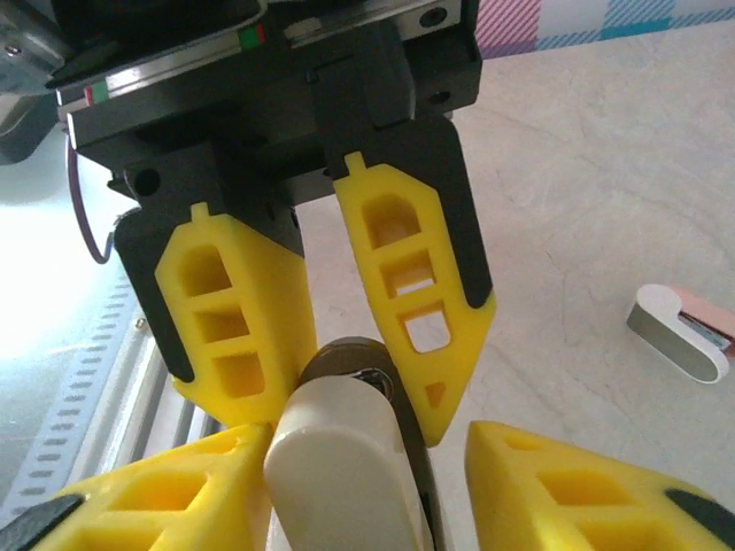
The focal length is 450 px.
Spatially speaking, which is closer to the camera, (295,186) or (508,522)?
(508,522)

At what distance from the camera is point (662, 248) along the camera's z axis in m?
0.344

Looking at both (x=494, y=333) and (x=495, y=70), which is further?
(x=495, y=70)

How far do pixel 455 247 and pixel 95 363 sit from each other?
36.7 centimetres

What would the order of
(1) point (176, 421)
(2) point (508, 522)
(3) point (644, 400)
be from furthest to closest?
(1) point (176, 421)
(3) point (644, 400)
(2) point (508, 522)

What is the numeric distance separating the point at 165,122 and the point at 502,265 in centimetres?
30.8

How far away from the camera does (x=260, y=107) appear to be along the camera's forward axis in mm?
96

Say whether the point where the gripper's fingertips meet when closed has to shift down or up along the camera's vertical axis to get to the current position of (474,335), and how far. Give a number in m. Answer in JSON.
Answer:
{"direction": "up", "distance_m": 0.023}

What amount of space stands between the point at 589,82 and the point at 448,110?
1.569 ft

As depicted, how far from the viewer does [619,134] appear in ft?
1.441

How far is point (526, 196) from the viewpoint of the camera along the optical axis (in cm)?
40.5

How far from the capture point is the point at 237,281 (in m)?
0.095

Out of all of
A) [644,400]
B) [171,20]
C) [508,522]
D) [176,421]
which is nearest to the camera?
[508,522]

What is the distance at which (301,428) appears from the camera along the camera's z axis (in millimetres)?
72

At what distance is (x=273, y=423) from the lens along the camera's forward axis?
10.0cm

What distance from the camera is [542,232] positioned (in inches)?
14.76

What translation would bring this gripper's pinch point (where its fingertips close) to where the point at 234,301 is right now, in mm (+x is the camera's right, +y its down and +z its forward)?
(-29, -30, 3)

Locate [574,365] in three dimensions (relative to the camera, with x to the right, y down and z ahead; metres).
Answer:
(0.140, 0.058, 0.295)

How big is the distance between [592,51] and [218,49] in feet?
1.982

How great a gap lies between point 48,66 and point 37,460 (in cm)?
33.0

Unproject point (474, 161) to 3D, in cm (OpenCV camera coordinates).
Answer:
(11.3, -11.6, 45.0)

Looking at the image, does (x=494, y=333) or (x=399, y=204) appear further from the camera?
(x=494, y=333)

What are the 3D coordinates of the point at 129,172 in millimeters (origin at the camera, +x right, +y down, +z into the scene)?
(-50, -22, 96)

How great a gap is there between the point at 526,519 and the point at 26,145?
0.739m

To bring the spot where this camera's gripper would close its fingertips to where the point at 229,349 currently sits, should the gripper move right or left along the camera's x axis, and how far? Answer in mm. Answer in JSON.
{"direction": "left", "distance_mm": 30}

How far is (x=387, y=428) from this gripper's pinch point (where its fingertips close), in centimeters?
1.8

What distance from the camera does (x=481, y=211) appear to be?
15.82 inches
